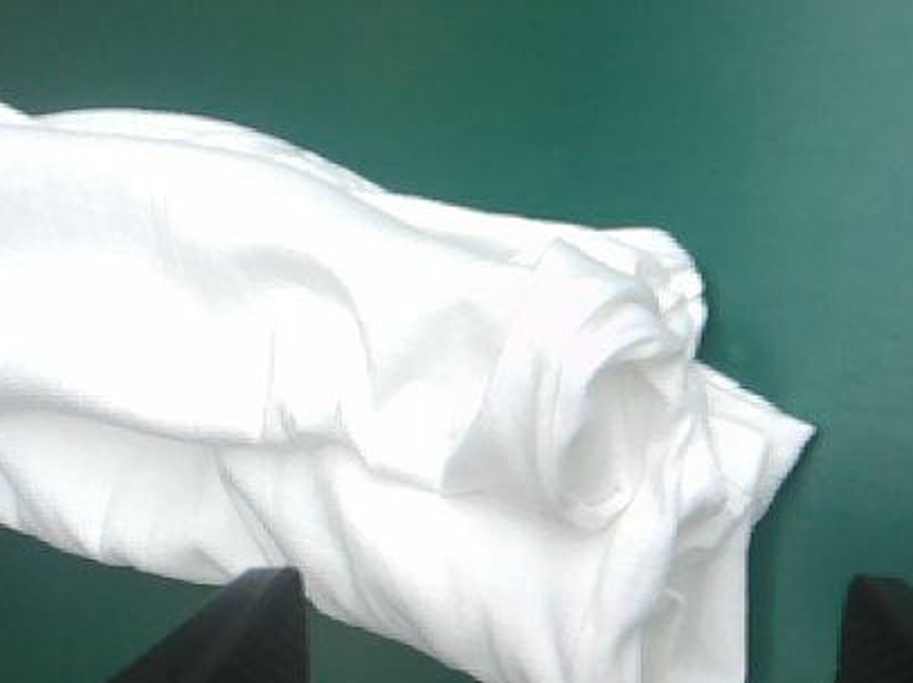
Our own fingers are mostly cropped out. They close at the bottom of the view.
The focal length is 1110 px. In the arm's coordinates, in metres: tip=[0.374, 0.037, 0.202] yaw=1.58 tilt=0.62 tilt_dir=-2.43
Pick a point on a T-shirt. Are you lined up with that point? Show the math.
T-shirt: at (295, 369)
Spot straight below the gripper: (807, 565)
Gap right in the image ≈ -0.098 m
Gap up in the image ≈ 0.040 m
Image right, in the arm's axes = (cos(yaw), sin(yaw)) = (cos(1.58), sin(1.58)) = (-0.009, 1.000)
Image up, in the arm's axes = (-sin(yaw), cos(yaw)) = (-1.000, -0.009)
Move = gap right · image right + gap up · image up = -0.098 · (-0.009, 1.000) + 0.040 · (-1.000, -0.009) = (-0.039, -0.098) m
New position = tip + move = (0.374, 0.037) + (-0.039, -0.098) = (0.335, -0.061) m
Distance to move = √((-0.039)² + (-0.098)²) = 0.105 m
Lined up (within 0.02 m)? 0.105 ≥ 0.02, so no
